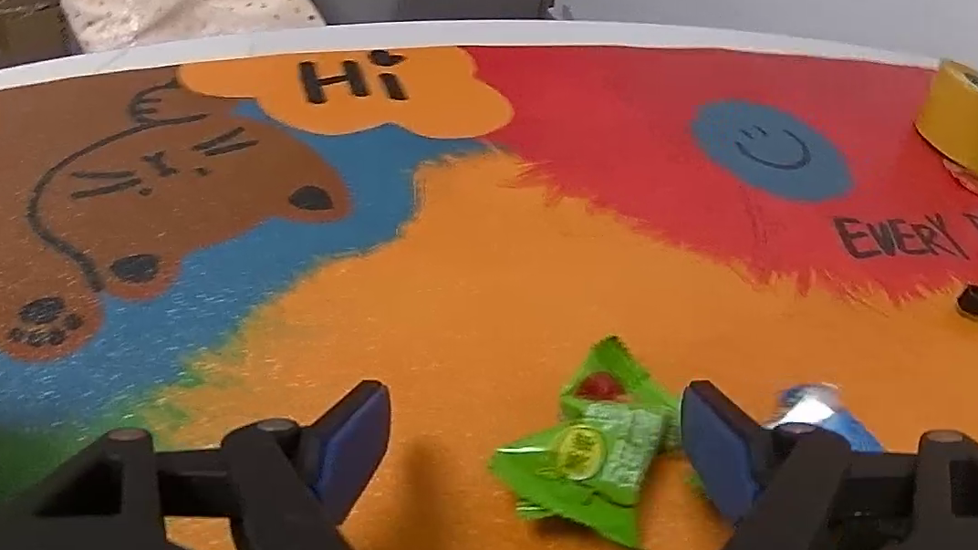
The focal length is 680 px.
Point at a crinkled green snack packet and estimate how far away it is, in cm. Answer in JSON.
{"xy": [582, 469], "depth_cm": 16.3}
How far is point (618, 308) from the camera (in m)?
0.242
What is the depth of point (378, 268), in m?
0.234
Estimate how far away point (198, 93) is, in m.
0.292
